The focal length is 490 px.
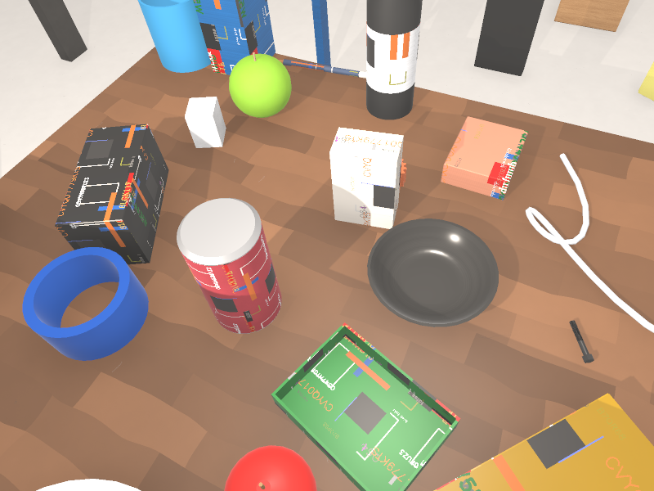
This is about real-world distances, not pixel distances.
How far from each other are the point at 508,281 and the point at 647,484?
7.56 inches

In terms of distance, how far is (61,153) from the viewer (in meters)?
0.62

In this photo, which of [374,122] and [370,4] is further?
[374,122]

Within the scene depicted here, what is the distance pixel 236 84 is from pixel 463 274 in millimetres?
348

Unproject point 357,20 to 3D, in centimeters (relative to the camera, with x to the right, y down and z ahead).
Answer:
(14.3, -105.0, 227.4)

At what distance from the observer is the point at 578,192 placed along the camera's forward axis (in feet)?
1.72

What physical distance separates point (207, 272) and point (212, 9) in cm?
41.1

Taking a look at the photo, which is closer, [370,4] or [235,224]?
[235,224]

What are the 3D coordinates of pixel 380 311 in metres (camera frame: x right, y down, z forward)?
(0.050, 0.062, 0.460)

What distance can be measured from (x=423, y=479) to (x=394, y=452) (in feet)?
0.09

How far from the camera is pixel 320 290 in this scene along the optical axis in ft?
1.56

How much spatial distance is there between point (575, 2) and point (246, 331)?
225.9 centimetres

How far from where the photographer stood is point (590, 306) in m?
0.45

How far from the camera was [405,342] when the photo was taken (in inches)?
17.30

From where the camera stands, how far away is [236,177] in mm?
577

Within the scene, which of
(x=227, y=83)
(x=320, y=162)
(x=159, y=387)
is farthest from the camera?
(x=227, y=83)

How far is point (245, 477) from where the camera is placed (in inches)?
12.87

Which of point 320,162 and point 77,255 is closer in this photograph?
point 77,255

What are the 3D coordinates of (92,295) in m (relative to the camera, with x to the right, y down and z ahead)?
(-0.236, 0.050, 0.492)

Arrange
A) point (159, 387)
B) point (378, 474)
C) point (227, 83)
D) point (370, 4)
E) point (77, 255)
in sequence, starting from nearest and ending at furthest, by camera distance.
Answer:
1. point (378, 474)
2. point (159, 387)
3. point (77, 255)
4. point (370, 4)
5. point (227, 83)

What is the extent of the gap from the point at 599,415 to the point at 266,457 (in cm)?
24.7

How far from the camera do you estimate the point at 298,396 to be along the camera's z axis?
1.357ft

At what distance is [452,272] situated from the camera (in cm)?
47.5
